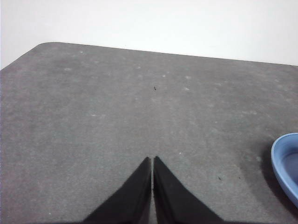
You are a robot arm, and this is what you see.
Along the camera's viewing axis, the blue plate near (283, 163) is 309mm out.
The point at (97, 184) has a depth from the camera of 248mm.
In this image, the depth of the point at (263, 192) is roughly 265mm.
Of the point at (83, 166) and the point at (260, 14), the camera is closer to the point at (83, 166).
Looking through the camera, the point at (130, 16) is about 648mm away.
